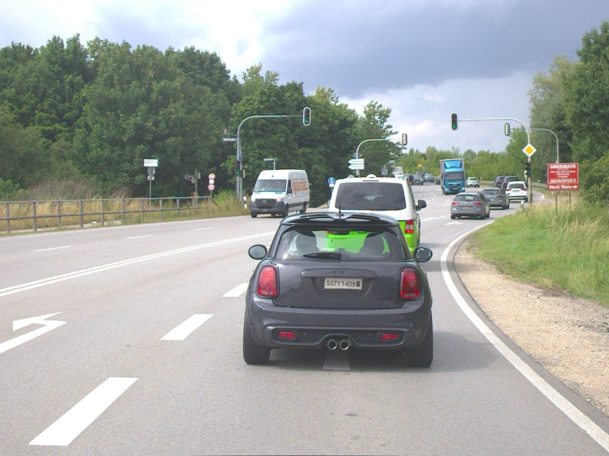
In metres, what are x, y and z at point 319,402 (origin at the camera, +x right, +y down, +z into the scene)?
(0.11, 1.33, 10.01)

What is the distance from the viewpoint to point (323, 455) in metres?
7.87

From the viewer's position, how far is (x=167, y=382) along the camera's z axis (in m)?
10.9

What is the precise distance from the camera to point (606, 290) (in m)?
22.9

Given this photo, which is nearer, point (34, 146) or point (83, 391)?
point (83, 391)

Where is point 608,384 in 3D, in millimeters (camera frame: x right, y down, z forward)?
(2722, 1394, 11727)

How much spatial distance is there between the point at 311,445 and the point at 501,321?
8908 mm

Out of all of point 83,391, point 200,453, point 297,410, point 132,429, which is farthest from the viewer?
point 83,391

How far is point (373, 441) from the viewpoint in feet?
27.9

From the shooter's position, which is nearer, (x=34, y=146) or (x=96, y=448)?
(x=96, y=448)

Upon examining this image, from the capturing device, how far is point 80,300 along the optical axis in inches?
742

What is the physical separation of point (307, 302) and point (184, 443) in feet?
11.0

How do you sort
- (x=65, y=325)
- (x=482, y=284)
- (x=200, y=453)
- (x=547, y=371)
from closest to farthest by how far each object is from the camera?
(x=200, y=453) < (x=547, y=371) < (x=65, y=325) < (x=482, y=284)

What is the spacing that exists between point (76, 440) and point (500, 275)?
1837 cm

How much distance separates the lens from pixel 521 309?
62.7 feet

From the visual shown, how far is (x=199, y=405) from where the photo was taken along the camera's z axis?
9740mm

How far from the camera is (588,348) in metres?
14.5

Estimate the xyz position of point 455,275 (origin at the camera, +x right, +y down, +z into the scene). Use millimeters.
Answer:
(2920, 907, 25196)

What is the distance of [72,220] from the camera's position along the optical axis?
52.1 meters

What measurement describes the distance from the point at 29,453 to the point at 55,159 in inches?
2706

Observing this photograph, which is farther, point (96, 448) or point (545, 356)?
point (545, 356)

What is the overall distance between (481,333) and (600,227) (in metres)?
20.2

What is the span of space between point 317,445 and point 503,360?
15.8ft
